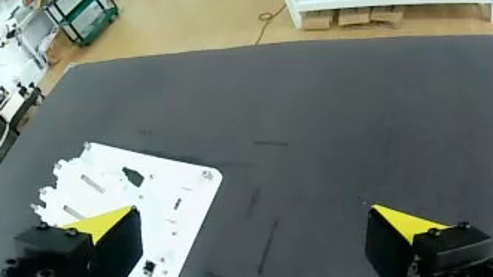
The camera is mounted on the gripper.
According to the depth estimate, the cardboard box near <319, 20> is 63.7 inches from the camera.
